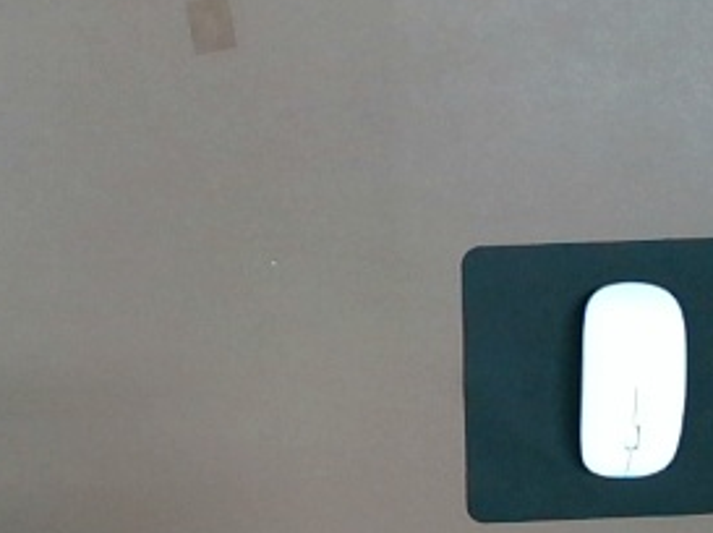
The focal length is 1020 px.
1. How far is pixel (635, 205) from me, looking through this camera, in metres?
0.584
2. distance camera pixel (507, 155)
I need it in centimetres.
57.8
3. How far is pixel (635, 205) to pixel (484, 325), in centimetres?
10.9
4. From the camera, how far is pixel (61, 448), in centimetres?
57.7
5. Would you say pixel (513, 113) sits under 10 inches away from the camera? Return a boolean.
False
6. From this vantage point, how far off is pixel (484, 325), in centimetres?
58.5
